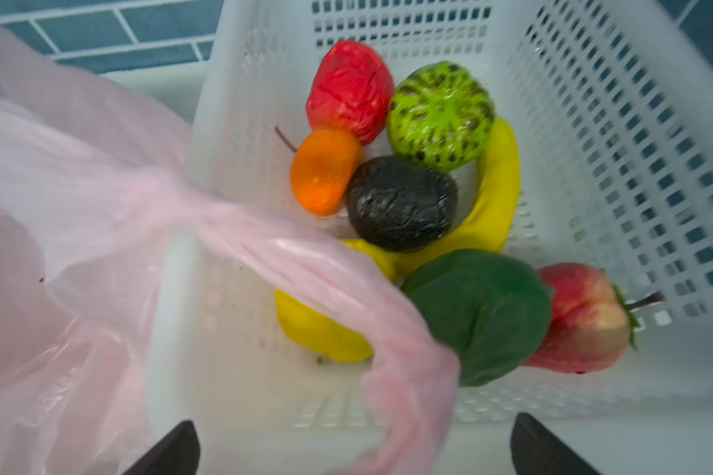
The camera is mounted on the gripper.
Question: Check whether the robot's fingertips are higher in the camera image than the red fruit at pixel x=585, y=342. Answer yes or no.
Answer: No.

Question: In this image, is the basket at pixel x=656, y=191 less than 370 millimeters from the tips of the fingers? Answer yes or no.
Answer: yes

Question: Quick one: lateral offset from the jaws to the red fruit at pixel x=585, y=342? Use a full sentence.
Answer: The left-right offset of the red fruit at pixel x=585, y=342 with respect to the end effector is 129 millimeters right.

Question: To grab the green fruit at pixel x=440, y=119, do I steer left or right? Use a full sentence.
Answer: The side of the gripper that the green fruit at pixel x=440, y=119 is on is the right.

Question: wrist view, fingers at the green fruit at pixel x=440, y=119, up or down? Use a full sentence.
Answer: For the jaws to point directly at the green fruit at pixel x=440, y=119, the camera frame direction is up.

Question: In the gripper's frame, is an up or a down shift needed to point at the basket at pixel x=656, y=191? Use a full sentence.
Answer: In the gripper's own frame, the vertical direction toward the basket at pixel x=656, y=191 is up.

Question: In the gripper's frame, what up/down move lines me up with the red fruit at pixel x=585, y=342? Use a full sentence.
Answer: In the gripper's own frame, the vertical correction needed to align with the red fruit at pixel x=585, y=342 is 30 millimeters down.

